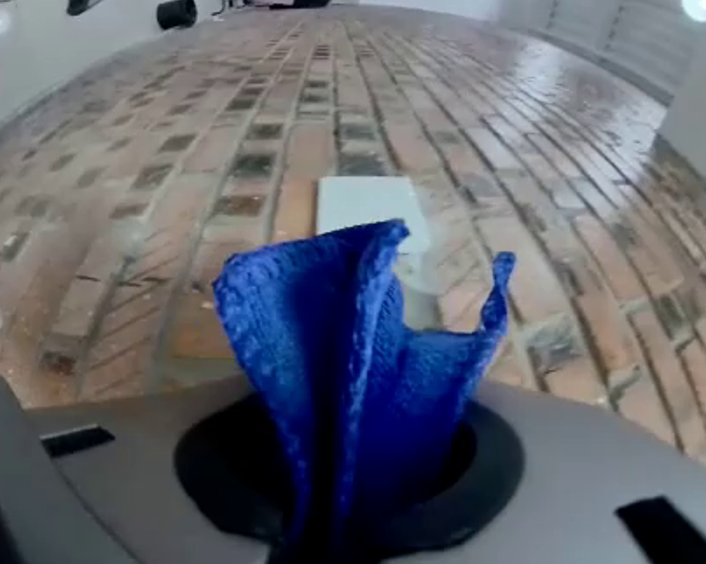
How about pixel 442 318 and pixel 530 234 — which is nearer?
pixel 442 318

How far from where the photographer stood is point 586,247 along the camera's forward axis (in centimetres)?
21.3

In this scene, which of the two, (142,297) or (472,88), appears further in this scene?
(472,88)

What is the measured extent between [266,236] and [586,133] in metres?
0.615

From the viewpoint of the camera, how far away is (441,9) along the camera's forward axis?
237.6cm

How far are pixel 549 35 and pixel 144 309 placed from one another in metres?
5.037

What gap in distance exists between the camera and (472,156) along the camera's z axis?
287 mm

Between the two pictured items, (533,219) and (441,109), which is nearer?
(533,219)

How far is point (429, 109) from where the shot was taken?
1.177 feet

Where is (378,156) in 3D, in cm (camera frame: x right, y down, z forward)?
(2.8, -14.4, 27.8)

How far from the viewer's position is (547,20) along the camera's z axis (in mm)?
2180

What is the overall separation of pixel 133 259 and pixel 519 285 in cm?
31.9

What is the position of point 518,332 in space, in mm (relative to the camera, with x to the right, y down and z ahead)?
(116, 40, 171)

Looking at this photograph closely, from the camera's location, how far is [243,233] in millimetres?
210

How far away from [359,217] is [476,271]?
0.105 meters

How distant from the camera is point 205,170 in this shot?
10.07 inches

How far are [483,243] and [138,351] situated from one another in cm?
27.5

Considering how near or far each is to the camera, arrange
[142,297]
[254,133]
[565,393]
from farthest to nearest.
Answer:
[254,133], [142,297], [565,393]

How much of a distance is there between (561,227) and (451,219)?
12.8cm

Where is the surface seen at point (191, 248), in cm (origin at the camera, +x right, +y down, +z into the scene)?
(-13.3, -2.3, 19.9)

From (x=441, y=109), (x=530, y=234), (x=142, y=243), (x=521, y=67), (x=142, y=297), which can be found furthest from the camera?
(x=521, y=67)

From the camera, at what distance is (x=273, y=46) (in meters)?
0.609

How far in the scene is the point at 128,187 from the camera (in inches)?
9.40
